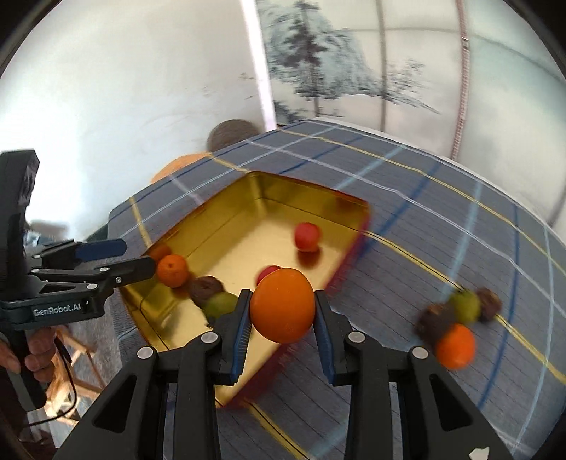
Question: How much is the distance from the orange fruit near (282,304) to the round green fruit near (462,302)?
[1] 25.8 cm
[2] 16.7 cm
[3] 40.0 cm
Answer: 2

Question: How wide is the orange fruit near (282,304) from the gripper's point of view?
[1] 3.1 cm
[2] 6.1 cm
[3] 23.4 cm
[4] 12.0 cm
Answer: 1

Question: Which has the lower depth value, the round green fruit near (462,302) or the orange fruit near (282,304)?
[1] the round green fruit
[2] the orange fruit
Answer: 2

